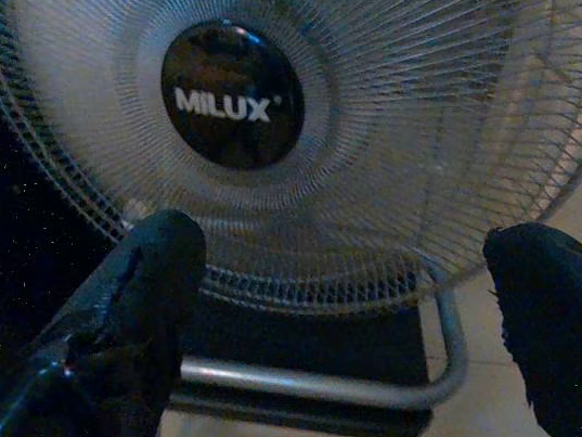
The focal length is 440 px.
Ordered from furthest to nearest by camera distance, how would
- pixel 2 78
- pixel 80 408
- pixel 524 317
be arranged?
pixel 2 78, pixel 524 317, pixel 80 408

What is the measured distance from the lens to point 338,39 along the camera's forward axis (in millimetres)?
193

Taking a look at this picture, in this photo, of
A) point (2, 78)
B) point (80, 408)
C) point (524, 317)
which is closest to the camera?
point (80, 408)

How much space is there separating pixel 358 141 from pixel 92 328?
18.6cm

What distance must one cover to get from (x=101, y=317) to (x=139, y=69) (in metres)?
0.19

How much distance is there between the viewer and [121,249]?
0.261 ft

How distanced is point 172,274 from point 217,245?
0.795ft

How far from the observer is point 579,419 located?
6.9cm

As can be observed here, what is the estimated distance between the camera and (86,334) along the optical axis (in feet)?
0.21

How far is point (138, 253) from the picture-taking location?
0.261 ft

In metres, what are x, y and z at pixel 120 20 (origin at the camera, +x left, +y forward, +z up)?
(0.085, 0.220, 0.100)

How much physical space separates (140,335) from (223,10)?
0.17 metres

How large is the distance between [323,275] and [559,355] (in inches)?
10.11

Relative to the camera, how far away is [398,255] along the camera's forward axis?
0.29m

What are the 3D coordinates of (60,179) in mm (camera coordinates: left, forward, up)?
(170, 332, 29)

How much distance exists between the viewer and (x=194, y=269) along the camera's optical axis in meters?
0.09

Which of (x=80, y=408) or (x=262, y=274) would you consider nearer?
(x=80, y=408)

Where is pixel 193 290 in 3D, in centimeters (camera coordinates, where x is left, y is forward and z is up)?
(2.0, 9.1, -1.4)

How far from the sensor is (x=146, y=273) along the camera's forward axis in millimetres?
75

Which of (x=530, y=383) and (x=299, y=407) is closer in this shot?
(x=530, y=383)

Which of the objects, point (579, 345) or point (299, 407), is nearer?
point (579, 345)

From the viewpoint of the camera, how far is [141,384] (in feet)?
0.23
